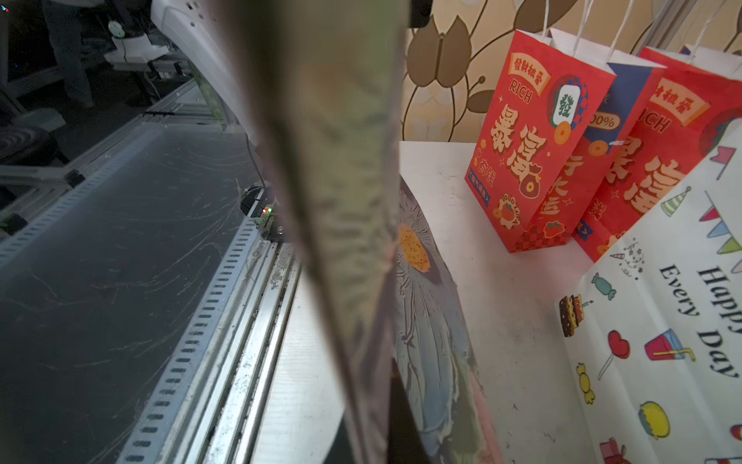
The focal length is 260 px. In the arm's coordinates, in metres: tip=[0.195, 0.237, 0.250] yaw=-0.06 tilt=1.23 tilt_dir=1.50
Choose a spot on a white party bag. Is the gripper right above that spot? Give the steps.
White party bag: at (661, 321)
Going straight down, the gripper lands at: (372, 453)
Offset right in the image ≈ 0.233 m
Offset up in the image ≈ 0.067 m
Image right, in the arm's axes = (cos(yaw), sin(yaw)) = (cos(-0.06), sin(-0.06)) = (0.998, -0.060)
Image up, in the arm's axes = (-sin(yaw), cos(yaw)) = (0.060, 0.998)
Move = offset right · image right + offset up · image up = 0.233 · (0.998, -0.060) + 0.067 · (0.060, 0.998) = (0.237, 0.053) m
Target = tip + move = (0.195, 0.237) + (0.237, 0.053) = (0.432, 0.290) m
Distance to move = √(0.237² + 0.053²) = 0.243 m
Lined up (within 0.02 m)? 0.243 ≥ 0.02, so no
